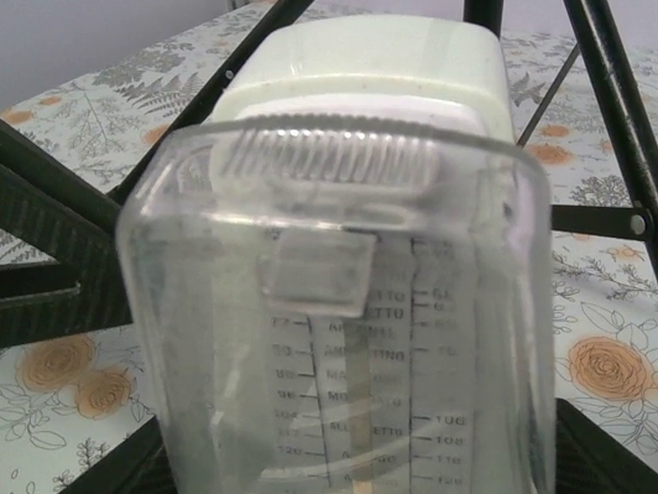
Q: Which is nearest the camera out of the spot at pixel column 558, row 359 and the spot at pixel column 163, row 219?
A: The spot at pixel column 163, row 219.
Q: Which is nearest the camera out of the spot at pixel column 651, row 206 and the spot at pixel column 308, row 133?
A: The spot at pixel column 308, row 133.
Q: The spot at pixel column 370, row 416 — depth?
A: 7.1 centimetres.
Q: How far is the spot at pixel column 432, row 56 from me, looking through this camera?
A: 7.1 centimetres.
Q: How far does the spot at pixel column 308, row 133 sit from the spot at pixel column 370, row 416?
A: 3.8 centimetres.
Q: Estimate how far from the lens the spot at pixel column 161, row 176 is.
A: 6.8 centimetres.
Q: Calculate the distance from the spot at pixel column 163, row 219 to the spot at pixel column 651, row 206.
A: 16.0 centimetres.
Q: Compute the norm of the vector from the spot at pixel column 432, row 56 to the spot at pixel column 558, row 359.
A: 23.2 centimetres.
